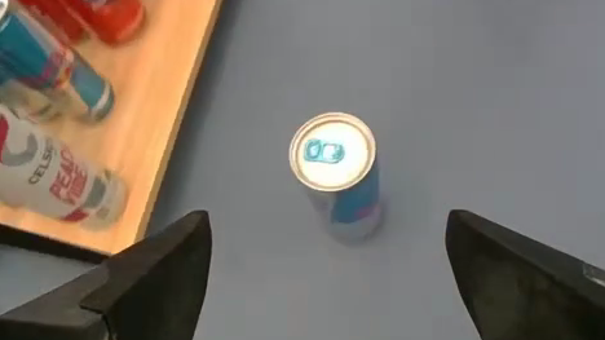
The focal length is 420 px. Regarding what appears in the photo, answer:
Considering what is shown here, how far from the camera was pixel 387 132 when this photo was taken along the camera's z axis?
41.5 centimetres

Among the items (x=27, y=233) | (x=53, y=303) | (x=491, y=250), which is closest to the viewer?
(x=53, y=303)

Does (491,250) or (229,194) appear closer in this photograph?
(491,250)

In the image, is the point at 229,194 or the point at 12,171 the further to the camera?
the point at 229,194

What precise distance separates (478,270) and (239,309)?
31.0 centimetres

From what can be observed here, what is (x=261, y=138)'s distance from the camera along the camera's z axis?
434mm

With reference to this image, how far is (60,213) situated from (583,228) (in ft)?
1.38

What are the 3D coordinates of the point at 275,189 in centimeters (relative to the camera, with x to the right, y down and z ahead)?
(-2.6, 1.9, 41.0)

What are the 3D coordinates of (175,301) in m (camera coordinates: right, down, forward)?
(-0.025, 0.025, 0.080)

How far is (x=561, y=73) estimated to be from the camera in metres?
0.41

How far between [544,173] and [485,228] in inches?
13.21

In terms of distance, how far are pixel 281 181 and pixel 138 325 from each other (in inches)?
13.62

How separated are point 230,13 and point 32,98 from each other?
24.3cm

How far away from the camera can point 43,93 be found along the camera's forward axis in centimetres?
36.7

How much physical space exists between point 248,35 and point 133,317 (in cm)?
46.2

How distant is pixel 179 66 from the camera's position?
0.41 m

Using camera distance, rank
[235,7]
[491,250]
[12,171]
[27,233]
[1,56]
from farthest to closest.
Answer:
[235,7] > [27,233] > [1,56] > [12,171] > [491,250]

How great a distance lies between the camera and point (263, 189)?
1.352 feet

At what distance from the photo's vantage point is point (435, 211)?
0.38 meters

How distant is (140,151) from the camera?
1.266 feet

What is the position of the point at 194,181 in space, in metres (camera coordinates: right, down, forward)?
(-0.111, 0.012, 0.426)

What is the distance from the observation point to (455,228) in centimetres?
10.3

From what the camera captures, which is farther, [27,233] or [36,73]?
[27,233]
